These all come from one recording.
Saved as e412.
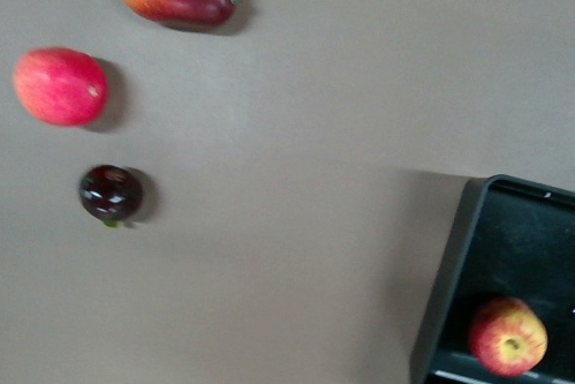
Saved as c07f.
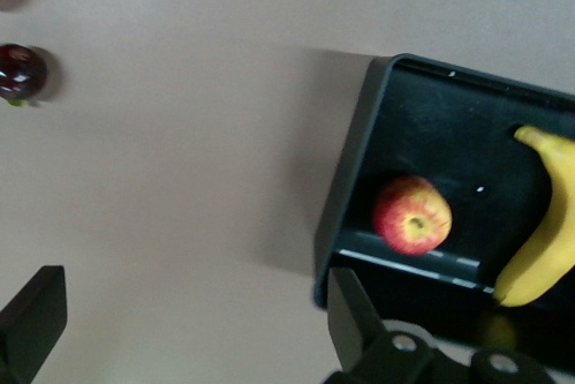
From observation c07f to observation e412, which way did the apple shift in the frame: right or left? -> Right.
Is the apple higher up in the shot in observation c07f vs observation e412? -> Yes.
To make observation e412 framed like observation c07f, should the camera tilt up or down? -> Down.
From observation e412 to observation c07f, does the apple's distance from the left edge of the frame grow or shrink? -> Shrink.
